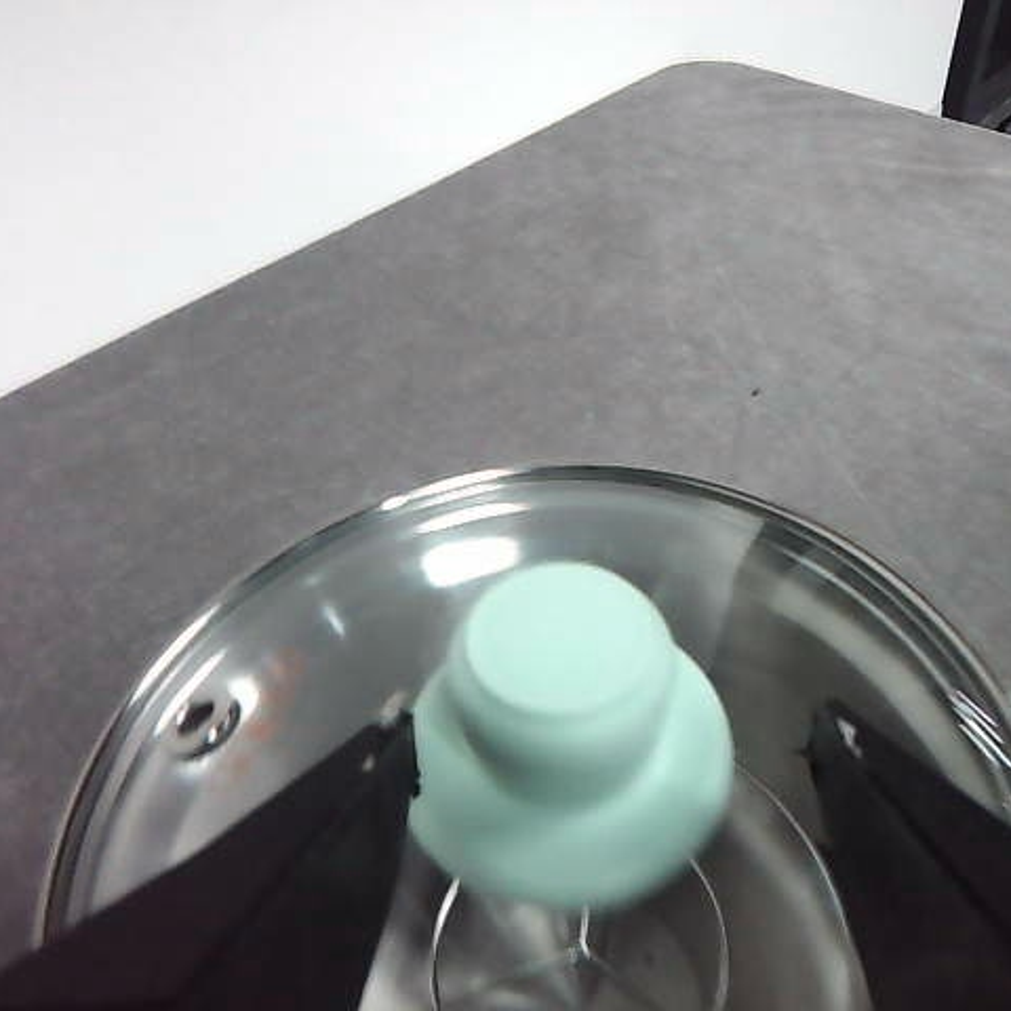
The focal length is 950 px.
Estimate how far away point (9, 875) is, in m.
0.296
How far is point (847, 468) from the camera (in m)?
0.431
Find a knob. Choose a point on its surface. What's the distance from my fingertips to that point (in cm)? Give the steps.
Where the fingertips would meet: at (621, 736), depth ≈ 12.3 cm
Knob: at (565, 727), depth ≈ 12.6 cm
Forward = object depth - fingertip depth = 12.6 - 12.3 = 0.3 cm
Right of the fingertips ≈ -0.7 cm
Down from the fingertips ≈ 0.0 cm
Distance = sqrt(forward^2 + right^2 + down^2) = sqrt(0.3^2 + (-0.7)^2 + 0.0^2) = 0.8 cm
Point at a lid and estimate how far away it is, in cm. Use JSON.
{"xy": [346, 632], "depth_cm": 19.8}
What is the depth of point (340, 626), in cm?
19.7
